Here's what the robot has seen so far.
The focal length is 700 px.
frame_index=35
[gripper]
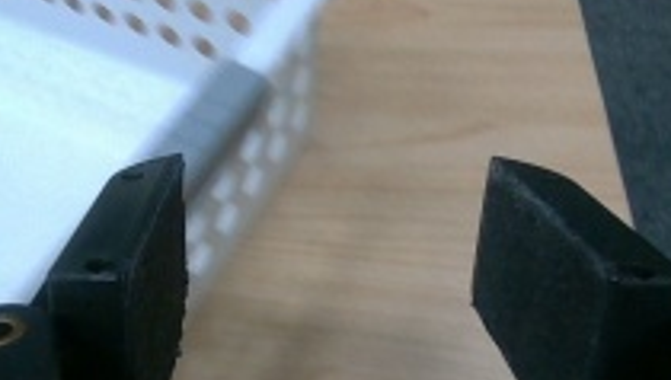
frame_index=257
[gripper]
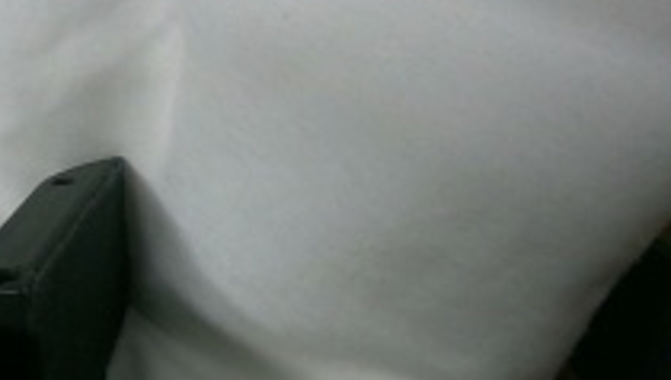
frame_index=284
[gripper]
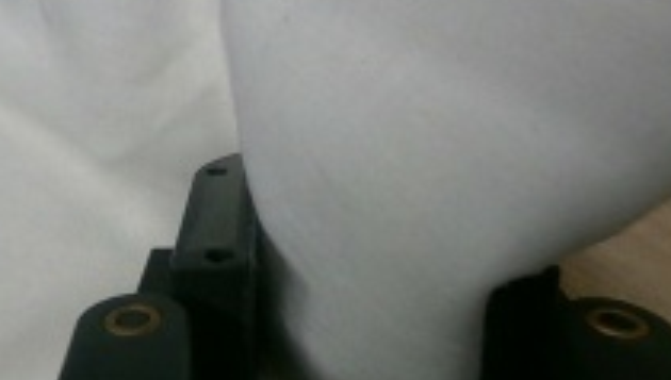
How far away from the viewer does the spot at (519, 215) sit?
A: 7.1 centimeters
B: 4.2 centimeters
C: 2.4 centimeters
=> A
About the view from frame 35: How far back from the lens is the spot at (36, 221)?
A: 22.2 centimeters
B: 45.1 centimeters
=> A
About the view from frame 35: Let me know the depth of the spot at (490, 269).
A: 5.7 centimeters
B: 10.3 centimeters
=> B
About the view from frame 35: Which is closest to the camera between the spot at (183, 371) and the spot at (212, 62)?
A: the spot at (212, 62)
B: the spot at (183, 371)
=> B
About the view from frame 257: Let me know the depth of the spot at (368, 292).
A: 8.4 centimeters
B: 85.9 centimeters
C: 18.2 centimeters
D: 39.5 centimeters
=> A
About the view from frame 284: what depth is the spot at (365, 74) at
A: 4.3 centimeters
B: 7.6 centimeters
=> B
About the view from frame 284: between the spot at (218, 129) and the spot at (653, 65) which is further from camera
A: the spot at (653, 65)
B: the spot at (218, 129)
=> B
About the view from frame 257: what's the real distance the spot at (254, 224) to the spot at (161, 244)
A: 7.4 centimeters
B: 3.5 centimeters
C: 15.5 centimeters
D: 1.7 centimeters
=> D
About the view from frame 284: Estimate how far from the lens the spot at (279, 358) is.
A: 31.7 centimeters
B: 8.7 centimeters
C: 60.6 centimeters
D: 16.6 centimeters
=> B
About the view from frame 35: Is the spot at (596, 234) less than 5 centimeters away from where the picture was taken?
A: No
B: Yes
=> A
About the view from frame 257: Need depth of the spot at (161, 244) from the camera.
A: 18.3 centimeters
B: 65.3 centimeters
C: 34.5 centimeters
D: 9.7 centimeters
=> D
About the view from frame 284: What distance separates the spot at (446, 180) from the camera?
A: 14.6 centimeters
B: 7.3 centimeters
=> B
